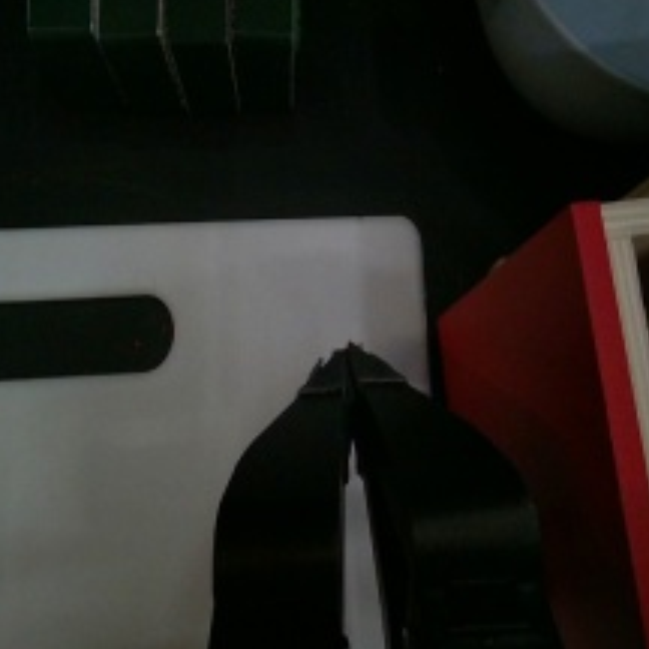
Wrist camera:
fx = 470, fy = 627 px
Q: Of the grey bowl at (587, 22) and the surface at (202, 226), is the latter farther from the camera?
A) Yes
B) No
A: B
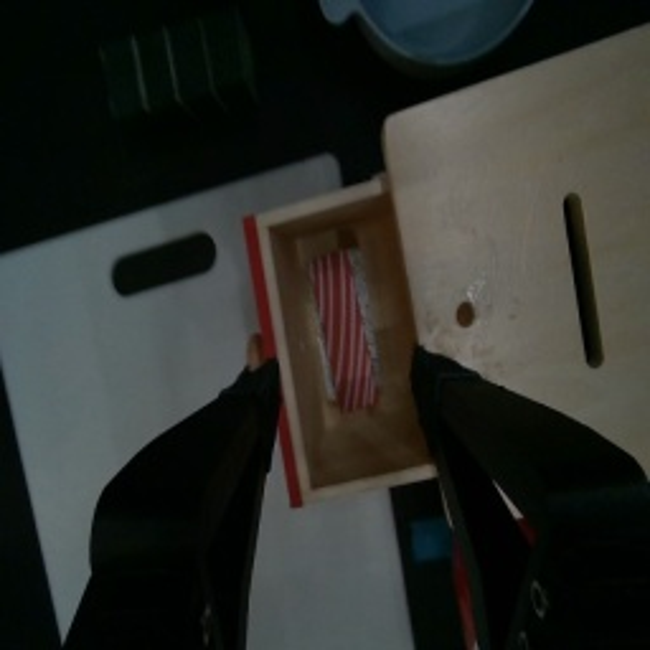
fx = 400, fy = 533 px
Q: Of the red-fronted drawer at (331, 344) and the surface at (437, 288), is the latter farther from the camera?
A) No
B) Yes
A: A
